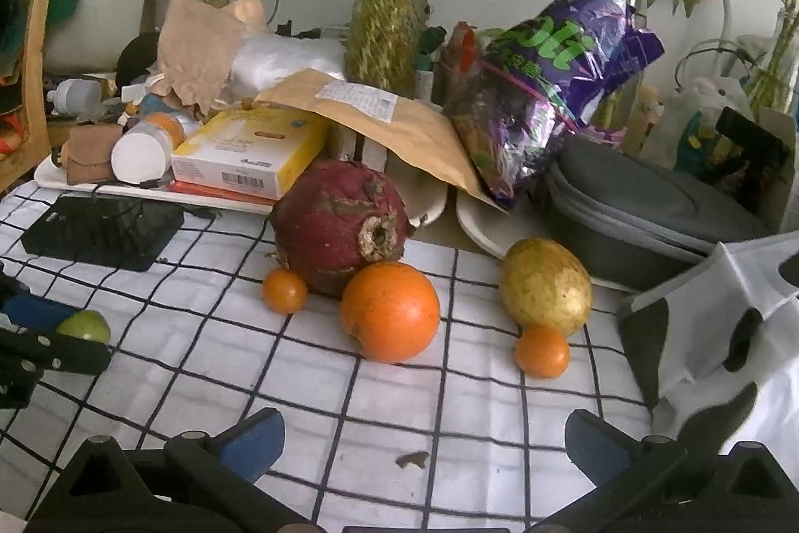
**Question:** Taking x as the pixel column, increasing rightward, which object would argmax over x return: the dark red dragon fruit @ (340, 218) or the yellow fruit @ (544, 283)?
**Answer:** The yellow fruit.

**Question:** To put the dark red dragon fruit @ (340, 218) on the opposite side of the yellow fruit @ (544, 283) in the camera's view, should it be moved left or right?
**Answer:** Right.

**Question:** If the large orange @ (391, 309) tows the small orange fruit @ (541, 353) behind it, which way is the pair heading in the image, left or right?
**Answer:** Left.

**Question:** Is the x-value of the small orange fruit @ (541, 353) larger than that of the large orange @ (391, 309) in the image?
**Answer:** Yes.

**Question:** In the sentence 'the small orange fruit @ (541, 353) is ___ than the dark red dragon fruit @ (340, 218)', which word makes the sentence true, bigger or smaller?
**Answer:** Smaller.

